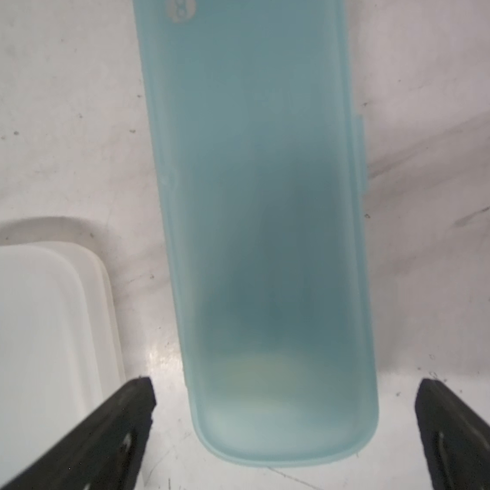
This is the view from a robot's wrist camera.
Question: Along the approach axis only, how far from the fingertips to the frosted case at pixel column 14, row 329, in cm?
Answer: 3.7cm

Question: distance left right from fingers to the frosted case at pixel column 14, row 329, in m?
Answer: Left: 0.126m

